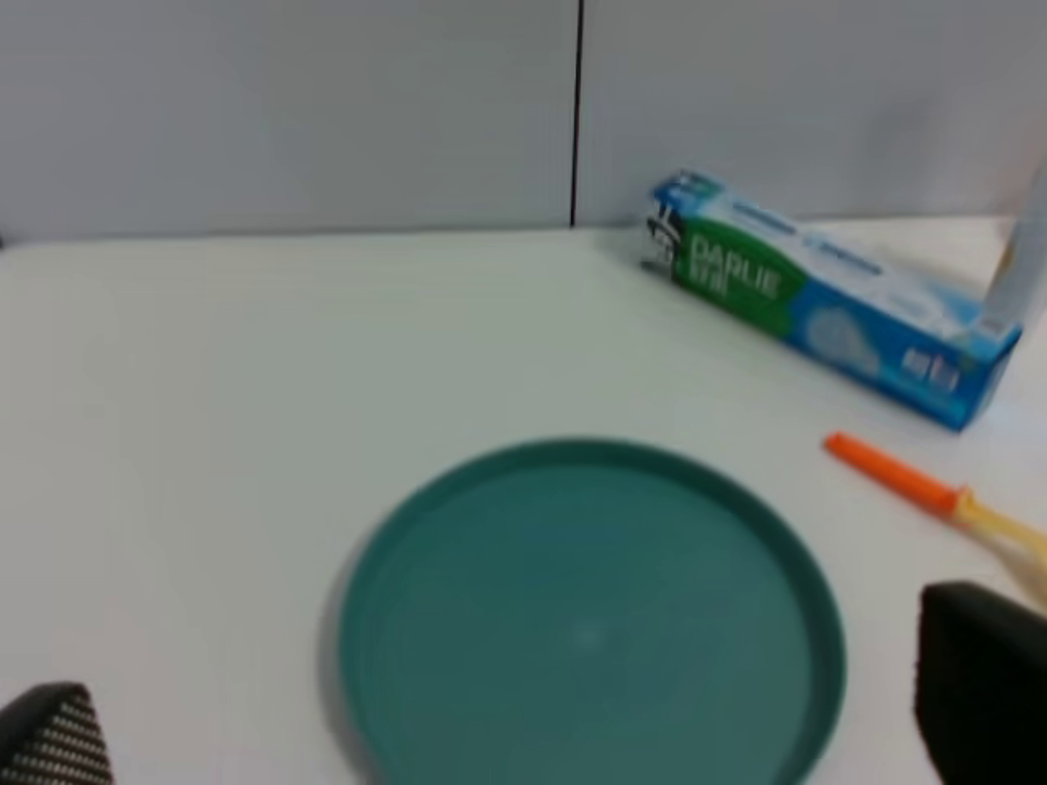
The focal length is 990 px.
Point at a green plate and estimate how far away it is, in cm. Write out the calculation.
Pixel: (589, 614)
Endpoints: (341, 612), (838, 612)
Apparent size = 838 - 341 = 497 px
Physical size ~ 22.8 cm
Depth = focal length * physical size / apparent size = 990 * 22.8 / 497 = 45.4 cm
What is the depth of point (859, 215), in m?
0.737
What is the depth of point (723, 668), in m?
0.445
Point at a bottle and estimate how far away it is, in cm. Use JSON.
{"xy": [1023, 264], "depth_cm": 59.0}
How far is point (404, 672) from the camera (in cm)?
43.8
